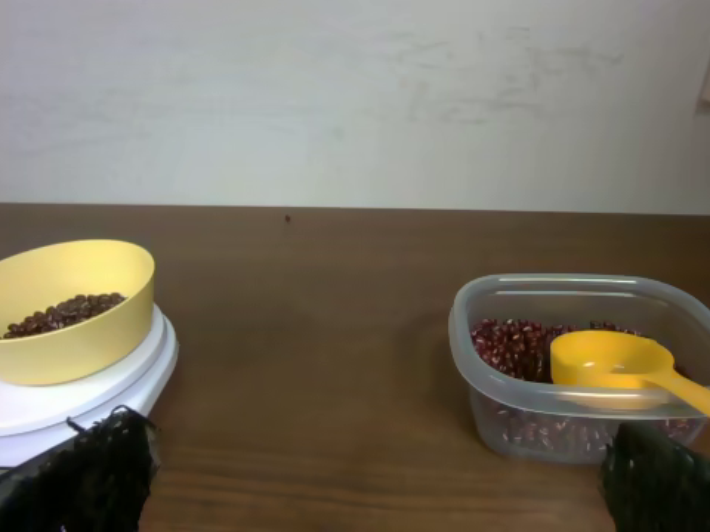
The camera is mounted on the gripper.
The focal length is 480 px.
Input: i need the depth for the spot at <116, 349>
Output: 31 centimeters
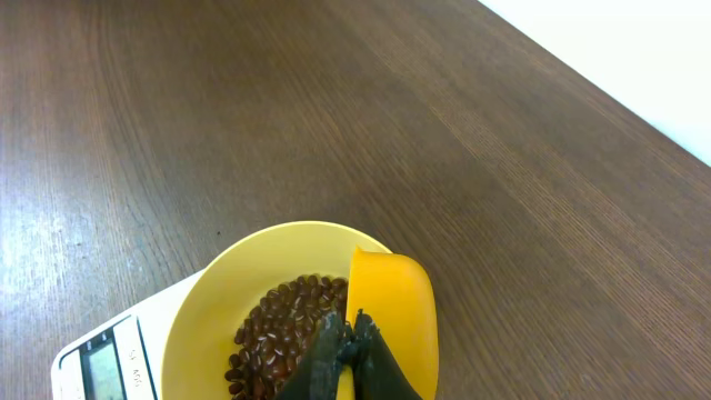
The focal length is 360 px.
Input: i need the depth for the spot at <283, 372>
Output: 18 centimeters
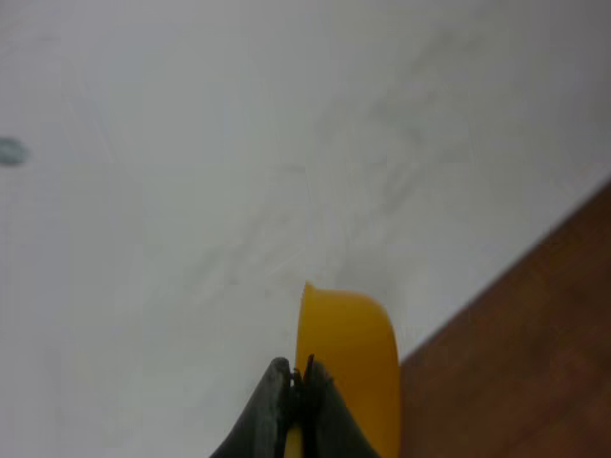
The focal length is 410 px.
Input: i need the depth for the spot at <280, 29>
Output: 21 centimeters
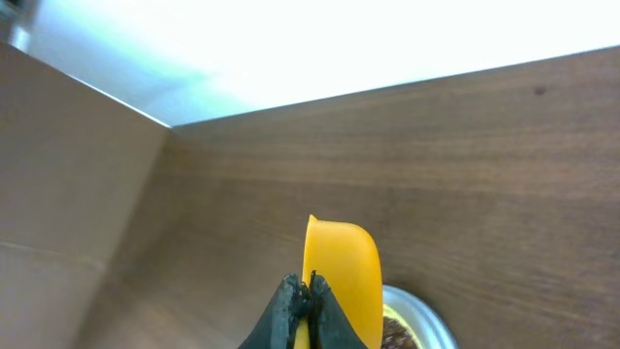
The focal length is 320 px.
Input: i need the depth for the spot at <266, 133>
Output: 59 centimeters
